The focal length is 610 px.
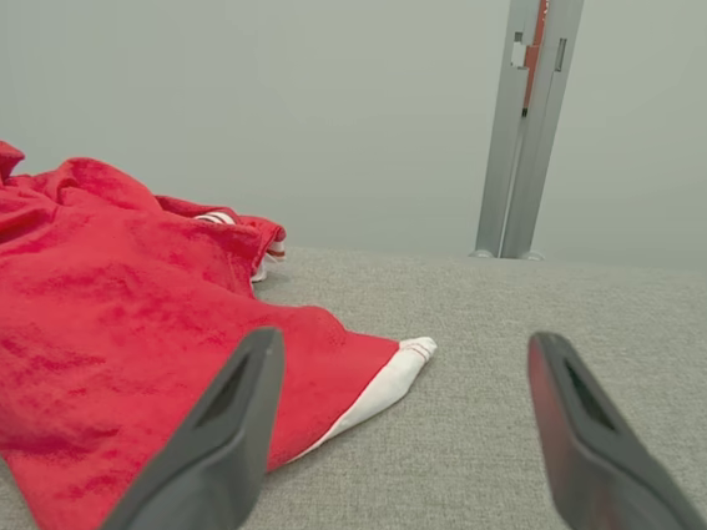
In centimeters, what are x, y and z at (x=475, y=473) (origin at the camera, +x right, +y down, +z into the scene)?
(5.4, 9.1, 25.9)

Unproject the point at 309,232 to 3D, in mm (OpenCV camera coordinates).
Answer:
(-56, -42, 805)

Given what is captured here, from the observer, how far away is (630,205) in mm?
767

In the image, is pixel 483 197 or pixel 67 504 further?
pixel 483 197

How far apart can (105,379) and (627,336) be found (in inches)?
11.42

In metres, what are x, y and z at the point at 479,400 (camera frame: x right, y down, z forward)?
(0.064, 0.068, 0.302)

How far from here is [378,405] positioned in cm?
28.9

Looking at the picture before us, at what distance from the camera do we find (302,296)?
399 millimetres

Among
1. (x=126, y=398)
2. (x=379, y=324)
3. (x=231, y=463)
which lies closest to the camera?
(x=231, y=463)

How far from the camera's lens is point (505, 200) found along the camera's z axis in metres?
0.773

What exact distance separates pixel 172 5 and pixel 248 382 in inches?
27.51

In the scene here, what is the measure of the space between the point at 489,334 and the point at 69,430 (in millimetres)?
229

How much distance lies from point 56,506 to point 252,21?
0.601 meters

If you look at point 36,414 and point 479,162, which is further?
point 479,162

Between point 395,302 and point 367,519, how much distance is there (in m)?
0.177

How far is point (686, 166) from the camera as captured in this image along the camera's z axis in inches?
29.19

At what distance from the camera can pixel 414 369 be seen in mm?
310

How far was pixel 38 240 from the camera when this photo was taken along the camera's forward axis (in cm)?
28.9

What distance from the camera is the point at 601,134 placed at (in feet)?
2.400

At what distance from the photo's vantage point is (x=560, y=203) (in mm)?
772

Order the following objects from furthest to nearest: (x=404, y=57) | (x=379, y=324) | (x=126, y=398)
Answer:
(x=404, y=57) > (x=379, y=324) > (x=126, y=398)

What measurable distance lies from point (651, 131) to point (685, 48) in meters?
0.095

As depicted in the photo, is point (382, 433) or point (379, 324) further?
point (379, 324)
